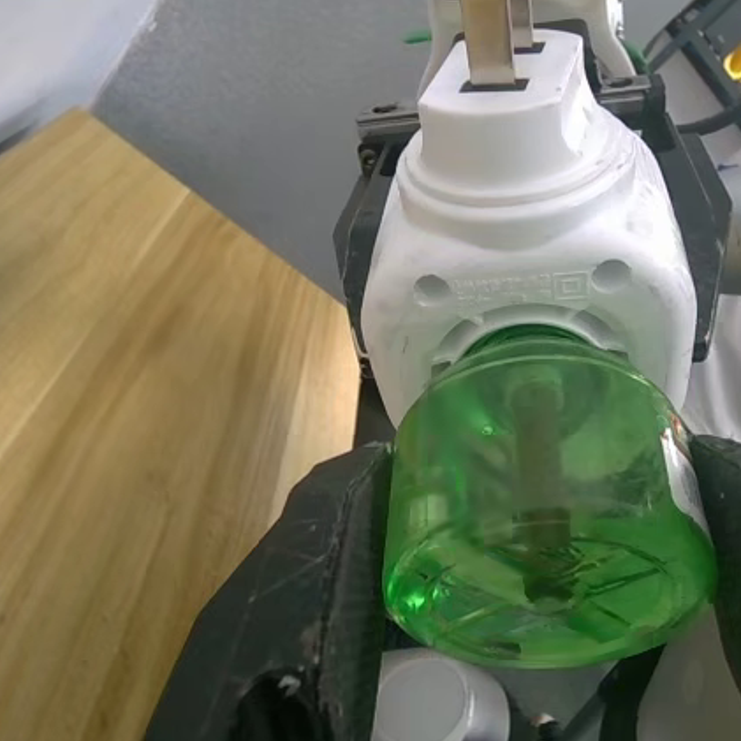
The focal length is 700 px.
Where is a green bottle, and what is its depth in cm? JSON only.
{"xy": [548, 542], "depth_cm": 8.0}
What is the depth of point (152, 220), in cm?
50.7
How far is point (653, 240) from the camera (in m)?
0.096
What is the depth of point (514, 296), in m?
0.098
